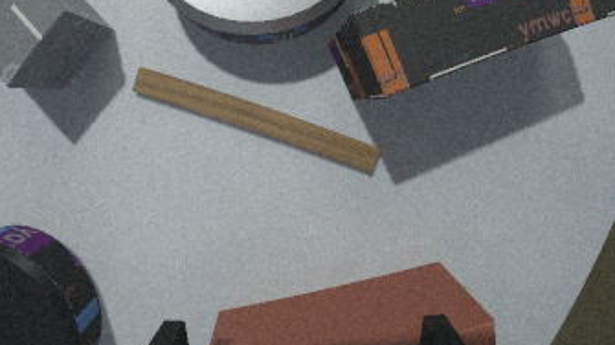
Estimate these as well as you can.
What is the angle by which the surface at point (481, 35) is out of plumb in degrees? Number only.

90

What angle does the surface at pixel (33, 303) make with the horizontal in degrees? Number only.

0

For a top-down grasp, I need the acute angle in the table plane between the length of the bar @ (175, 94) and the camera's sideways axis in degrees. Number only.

20

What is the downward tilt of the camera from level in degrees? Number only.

81

